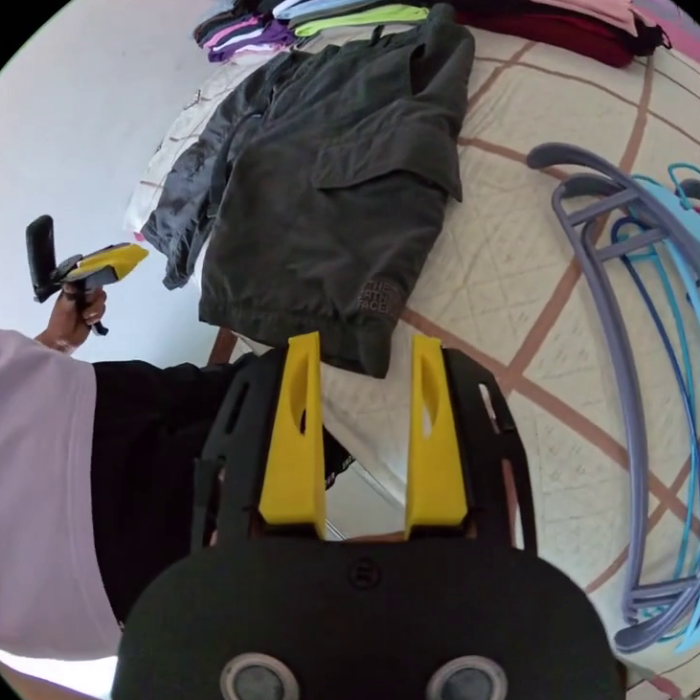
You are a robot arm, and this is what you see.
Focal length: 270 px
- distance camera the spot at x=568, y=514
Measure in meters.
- I'd say 0.156 m.
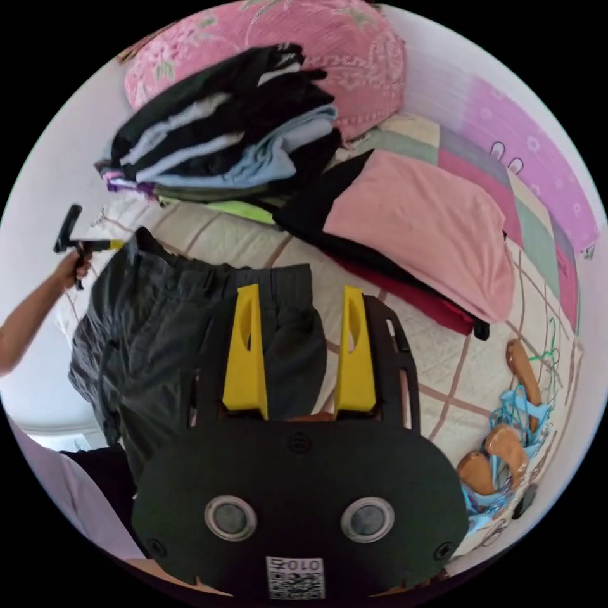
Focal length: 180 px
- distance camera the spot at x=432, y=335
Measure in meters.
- I'd say 0.269 m.
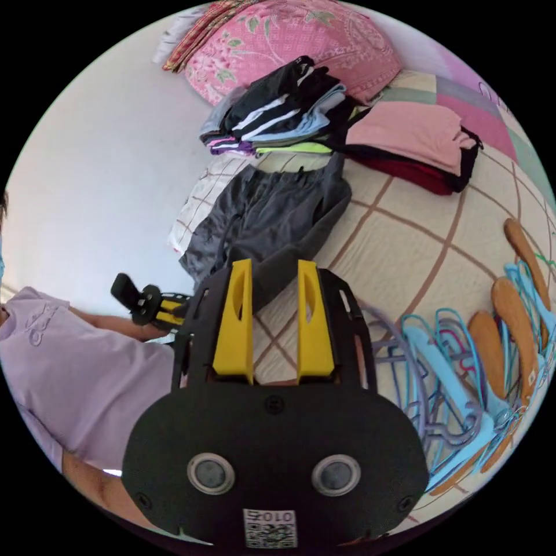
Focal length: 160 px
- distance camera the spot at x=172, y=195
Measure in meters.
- I'd say 0.965 m.
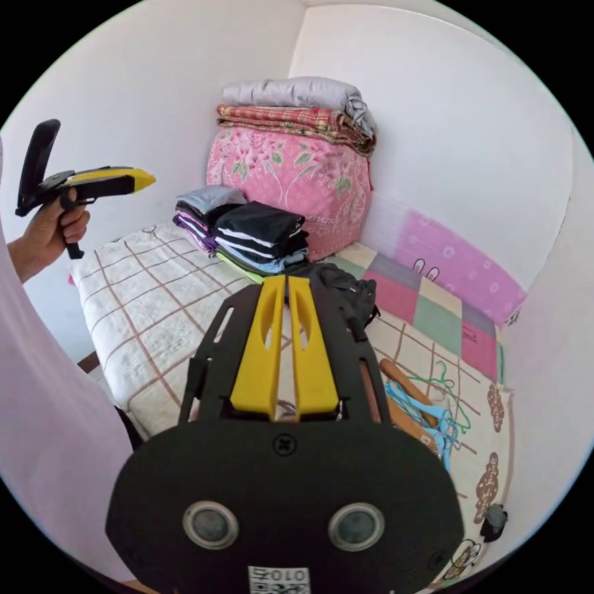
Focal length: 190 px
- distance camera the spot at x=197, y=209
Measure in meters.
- I'd say 0.892 m.
